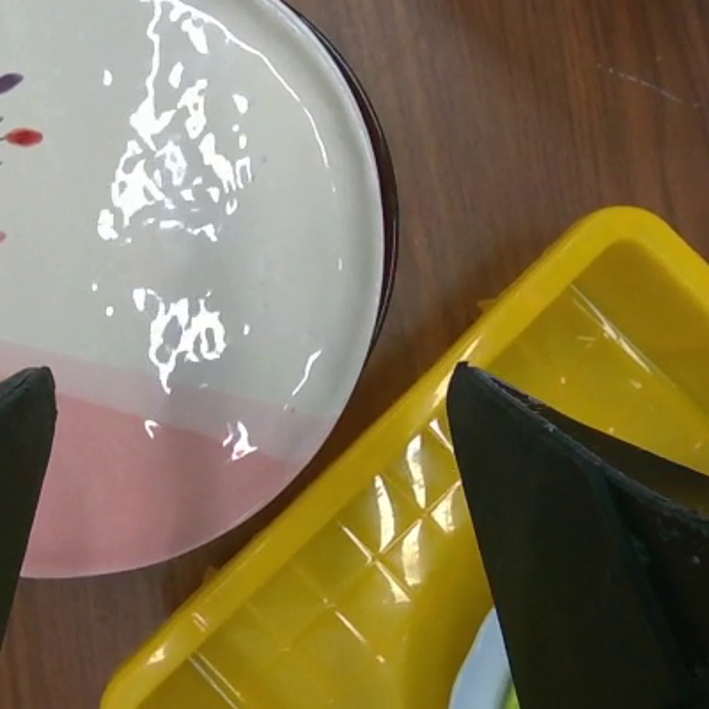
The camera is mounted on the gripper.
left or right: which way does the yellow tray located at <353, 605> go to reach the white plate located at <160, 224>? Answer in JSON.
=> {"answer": "left"}
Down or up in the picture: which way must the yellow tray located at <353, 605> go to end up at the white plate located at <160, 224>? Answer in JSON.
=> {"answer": "up"}
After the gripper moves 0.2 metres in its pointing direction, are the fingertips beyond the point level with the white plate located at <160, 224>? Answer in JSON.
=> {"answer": true}
